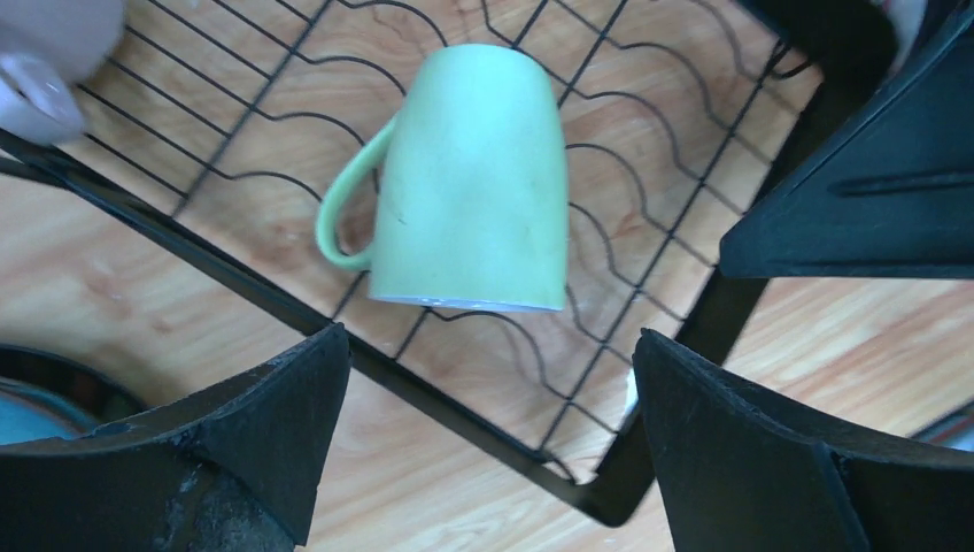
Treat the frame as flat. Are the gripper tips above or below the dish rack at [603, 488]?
Above.
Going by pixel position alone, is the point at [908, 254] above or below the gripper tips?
Above.
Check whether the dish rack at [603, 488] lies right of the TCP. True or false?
True.
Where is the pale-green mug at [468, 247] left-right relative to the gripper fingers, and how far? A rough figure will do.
9 mm to the left.
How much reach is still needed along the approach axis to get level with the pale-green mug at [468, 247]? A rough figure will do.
49 mm.
